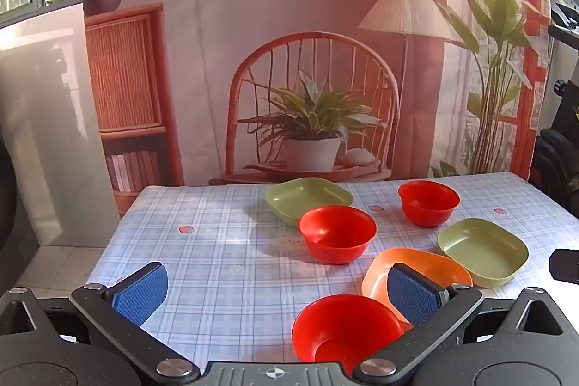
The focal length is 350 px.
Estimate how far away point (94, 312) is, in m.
0.08
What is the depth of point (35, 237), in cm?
132.1
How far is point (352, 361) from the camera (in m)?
0.35
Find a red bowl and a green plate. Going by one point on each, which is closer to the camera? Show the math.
Red bowl: pixel (337, 233), depth ~ 55.6 cm
Green plate: pixel (491, 254), depth ~ 48.7 cm
Compare the depths: 48.7 < 55.6
Answer: green plate
